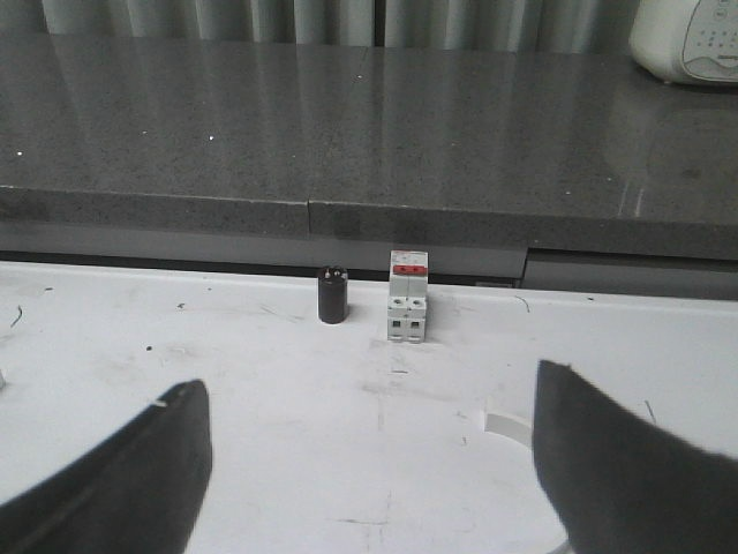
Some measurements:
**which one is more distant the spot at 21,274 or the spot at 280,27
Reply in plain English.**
From the camera's viewpoint, the farther of the spot at 21,274 and the spot at 280,27 is the spot at 280,27.

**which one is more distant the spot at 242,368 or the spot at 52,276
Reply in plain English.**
From the camera's viewpoint, the farther of the spot at 242,368 and the spot at 52,276 is the spot at 52,276.

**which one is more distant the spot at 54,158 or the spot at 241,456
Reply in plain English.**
From the camera's viewpoint, the farther of the spot at 54,158 and the spot at 241,456 is the spot at 54,158.

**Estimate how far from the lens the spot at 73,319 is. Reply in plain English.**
From the lens, the spot at 73,319 is about 22.0 inches away.

